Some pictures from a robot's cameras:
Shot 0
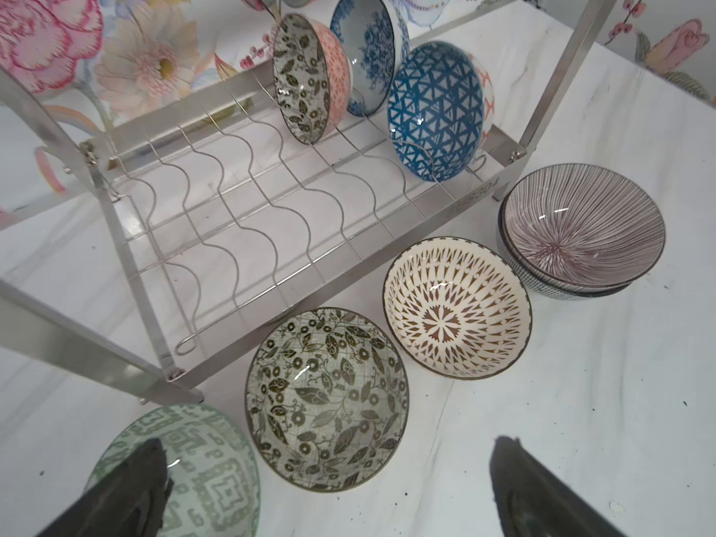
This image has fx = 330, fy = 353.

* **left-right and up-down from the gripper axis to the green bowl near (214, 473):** left by 88 mm and down by 161 mm
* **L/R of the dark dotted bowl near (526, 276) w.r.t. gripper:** right
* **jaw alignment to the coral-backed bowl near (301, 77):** left by 29 mm and up by 101 mm
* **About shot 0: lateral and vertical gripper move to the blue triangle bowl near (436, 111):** right by 105 mm and up by 72 mm
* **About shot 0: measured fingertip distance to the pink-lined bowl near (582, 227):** 331 mm
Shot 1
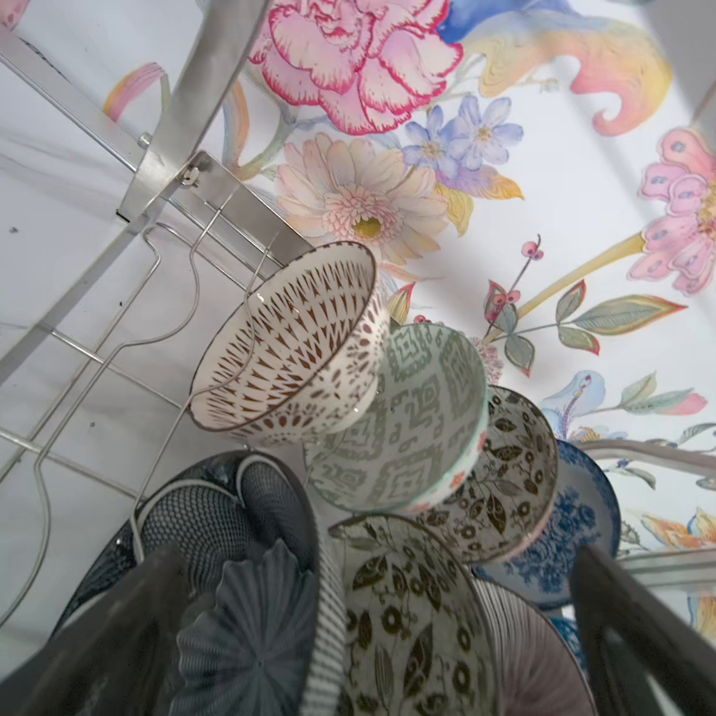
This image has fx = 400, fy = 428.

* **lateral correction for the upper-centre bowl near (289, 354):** left
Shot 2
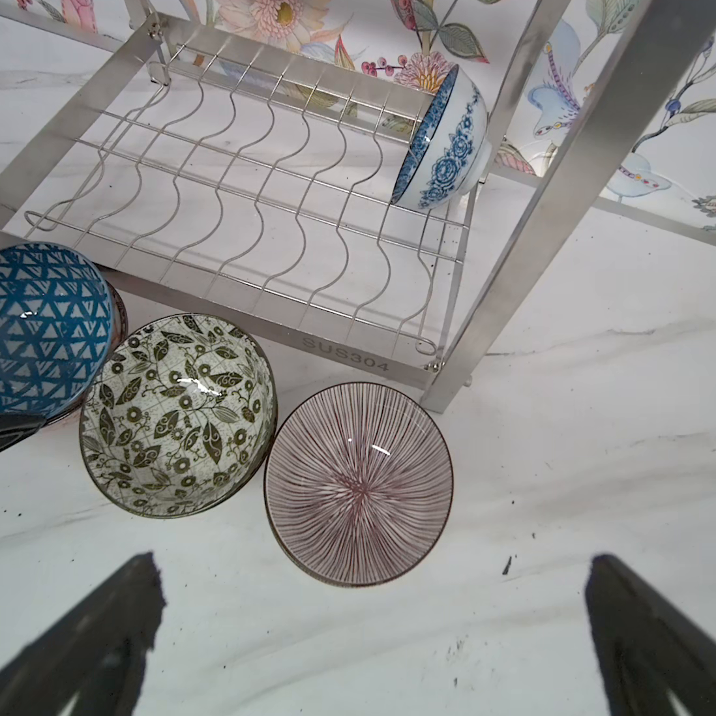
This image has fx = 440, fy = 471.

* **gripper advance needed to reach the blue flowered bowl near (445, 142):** 298 mm
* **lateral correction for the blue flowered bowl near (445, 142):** right
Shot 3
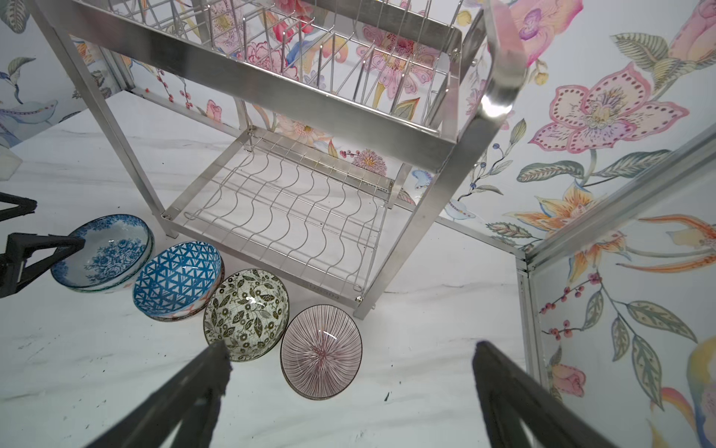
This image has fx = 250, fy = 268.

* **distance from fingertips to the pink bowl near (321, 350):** 331 mm
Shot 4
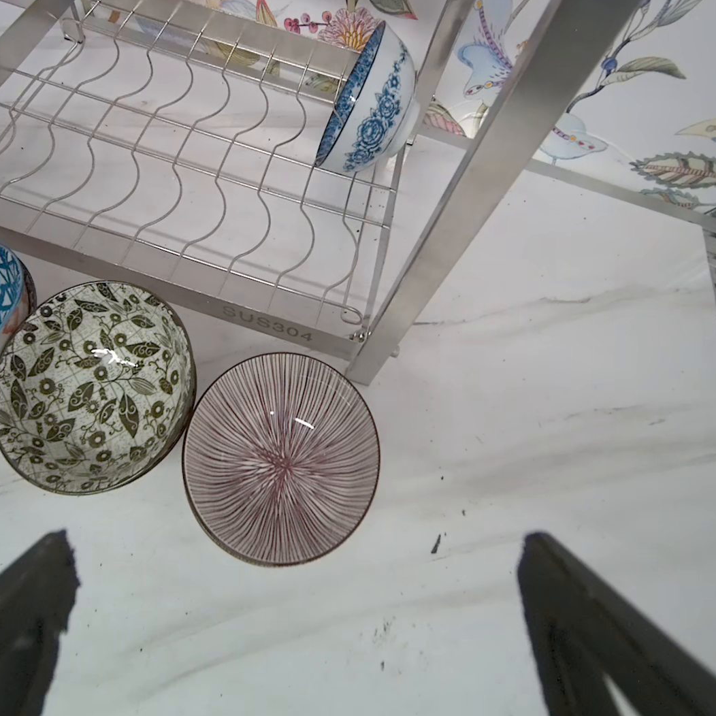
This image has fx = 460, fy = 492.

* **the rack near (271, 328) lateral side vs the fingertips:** left
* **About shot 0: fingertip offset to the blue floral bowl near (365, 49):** right by 50 mm, up by 131 mm and forward by 418 mm
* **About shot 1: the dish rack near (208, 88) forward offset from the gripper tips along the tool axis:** 156 mm
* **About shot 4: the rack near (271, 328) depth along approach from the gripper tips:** 218 mm
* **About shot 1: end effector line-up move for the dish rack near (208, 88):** left by 75 mm and up by 101 mm
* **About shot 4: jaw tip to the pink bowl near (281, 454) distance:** 216 mm
